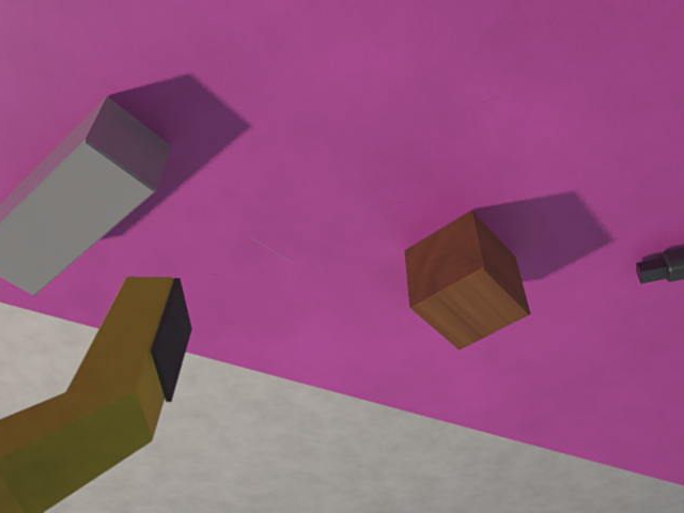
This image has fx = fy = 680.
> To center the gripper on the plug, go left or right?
right
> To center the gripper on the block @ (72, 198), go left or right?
left
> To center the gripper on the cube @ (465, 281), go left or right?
right
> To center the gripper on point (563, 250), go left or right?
right
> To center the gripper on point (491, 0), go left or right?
right
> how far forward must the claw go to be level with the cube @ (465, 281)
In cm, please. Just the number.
10.8
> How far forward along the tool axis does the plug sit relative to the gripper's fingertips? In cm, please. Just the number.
13.6
